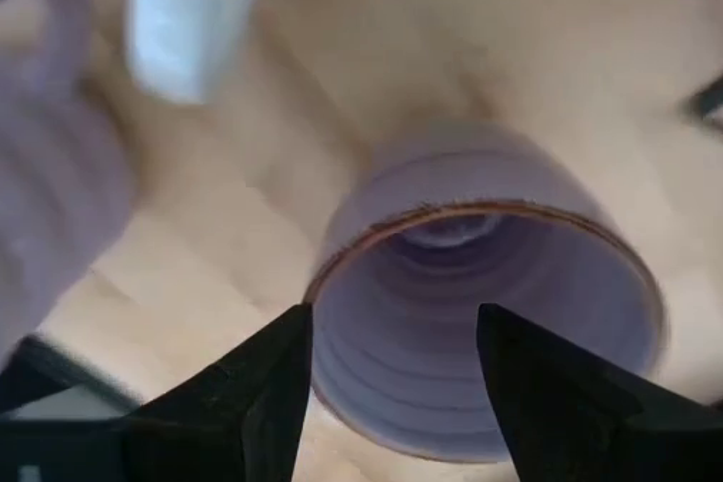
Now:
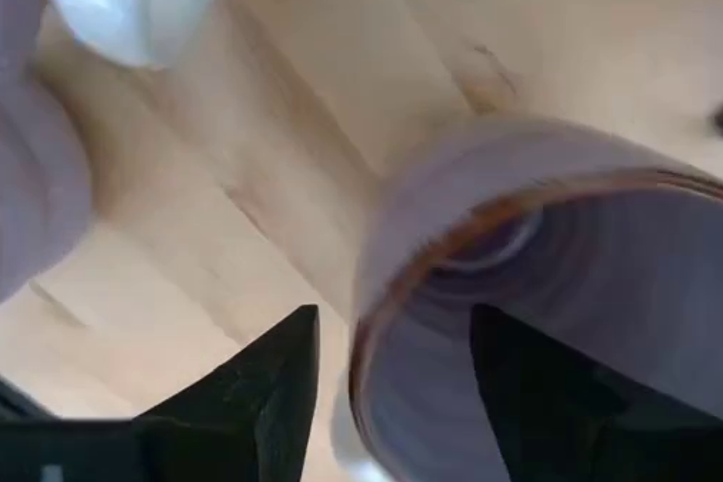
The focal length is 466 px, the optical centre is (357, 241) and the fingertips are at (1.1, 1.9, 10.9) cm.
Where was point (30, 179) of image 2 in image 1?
[84, 180]
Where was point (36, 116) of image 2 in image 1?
[86, 124]
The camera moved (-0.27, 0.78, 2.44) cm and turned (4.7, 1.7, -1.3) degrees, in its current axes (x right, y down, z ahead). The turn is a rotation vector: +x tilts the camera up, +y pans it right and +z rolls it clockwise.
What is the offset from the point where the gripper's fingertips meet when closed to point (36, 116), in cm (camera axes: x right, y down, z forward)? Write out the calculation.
Same point in image 1: (86, 124)
Lens distortion: small
Corrected for the turn = (86, 124) rotated by (-4.7, -1.7, 1.3) degrees = (75, 156)
Parallax in y = 156 - 116 = 40 px
Pixels from centre = 156 - 241 = -85 px
Depth = (focal length * move down - pixels from centre * move ahead) / parallax = (466 * 0.78 - (-85) * 2.44) / 40 = (363.48 - (-207.4)) / 40 = 570.88 / 40 = 14.3 cm
Right of the camera ≈ -10.0 cm
Down from the camera ≈ -3.9 cm
Offset = (right, down, depth) - fingertips = (-10.0, -3.9, 14.3) - (1.1, 1.9, 10.9) = (-11.1, -5.8, 3.4) cm
Between the fingers? no
